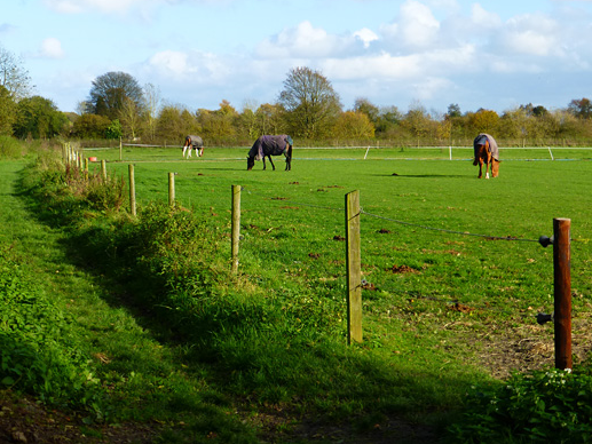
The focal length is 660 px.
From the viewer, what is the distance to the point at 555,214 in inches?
647

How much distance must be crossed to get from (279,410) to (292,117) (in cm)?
7164

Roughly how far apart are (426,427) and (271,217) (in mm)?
11177

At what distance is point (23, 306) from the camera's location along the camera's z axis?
7.04m

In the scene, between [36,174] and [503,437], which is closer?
[503,437]

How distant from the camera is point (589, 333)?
7007 millimetres

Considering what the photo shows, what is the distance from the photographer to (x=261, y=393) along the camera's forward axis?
5.86m

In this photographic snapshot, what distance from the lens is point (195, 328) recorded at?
295 inches

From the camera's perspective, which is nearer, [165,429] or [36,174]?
[165,429]

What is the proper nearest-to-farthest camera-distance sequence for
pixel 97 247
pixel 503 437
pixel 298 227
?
pixel 503 437 < pixel 97 247 < pixel 298 227

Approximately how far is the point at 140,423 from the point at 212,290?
3.08 metres

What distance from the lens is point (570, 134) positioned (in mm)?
73026

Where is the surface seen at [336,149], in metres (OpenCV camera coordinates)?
(3.96, -7.18, 64.72)

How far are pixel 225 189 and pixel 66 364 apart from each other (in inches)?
706

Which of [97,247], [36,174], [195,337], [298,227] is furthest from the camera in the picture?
[36,174]

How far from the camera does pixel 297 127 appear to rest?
7581 cm

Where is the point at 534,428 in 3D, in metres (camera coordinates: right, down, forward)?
(1.42, 1.23, 3.90)

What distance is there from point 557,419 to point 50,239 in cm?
1158

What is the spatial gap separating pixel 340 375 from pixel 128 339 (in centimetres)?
263

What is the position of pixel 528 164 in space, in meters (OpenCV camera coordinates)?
(14.92, -3.71, 41.70)

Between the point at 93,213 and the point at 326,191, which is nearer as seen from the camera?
the point at 93,213

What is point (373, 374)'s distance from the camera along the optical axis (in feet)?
19.8

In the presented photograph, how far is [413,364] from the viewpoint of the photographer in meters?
6.35
